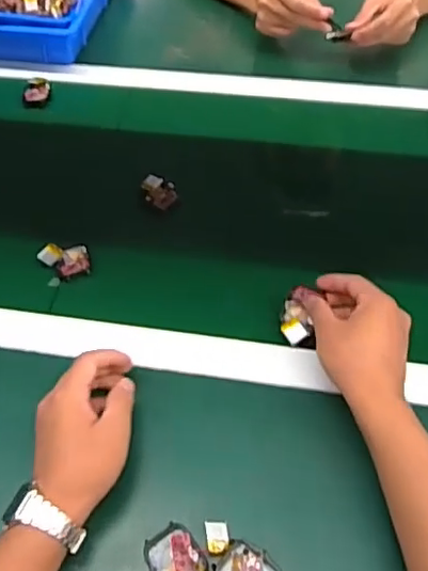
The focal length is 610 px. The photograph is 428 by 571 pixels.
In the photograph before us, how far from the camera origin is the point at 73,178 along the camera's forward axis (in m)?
0.83

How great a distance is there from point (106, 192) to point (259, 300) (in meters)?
0.30

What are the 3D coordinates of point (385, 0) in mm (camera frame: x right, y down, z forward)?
(233, -387, 809)

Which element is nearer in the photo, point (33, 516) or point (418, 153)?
point (33, 516)

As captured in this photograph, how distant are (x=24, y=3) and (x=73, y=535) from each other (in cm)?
69.1

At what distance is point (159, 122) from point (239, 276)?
1.010 feet

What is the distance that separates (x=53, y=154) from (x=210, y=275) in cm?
33.4

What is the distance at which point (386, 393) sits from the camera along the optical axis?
489 millimetres

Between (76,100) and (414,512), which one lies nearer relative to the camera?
(414,512)

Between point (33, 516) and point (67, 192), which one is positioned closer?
point (33, 516)

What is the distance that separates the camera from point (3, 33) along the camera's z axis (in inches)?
32.54

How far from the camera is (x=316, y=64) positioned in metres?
0.93

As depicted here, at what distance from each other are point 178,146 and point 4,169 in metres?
0.24

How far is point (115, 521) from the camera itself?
49.6 centimetres

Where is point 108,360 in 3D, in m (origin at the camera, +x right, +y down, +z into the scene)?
(-0.089, 0.061, 0.518)

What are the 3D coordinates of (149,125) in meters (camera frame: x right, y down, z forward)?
(-0.090, -0.227, 0.841)

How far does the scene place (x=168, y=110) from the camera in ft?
2.75

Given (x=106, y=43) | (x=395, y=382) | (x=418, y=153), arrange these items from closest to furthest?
(x=395, y=382)
(x=418, y=153)
(x=106, y=43)

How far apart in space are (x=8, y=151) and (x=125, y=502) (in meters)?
0.53

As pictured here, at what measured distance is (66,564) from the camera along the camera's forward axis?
0.48 m

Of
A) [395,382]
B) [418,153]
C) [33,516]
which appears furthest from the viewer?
[418,153]

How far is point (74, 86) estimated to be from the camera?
0.81 m

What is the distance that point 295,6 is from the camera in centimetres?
80.3
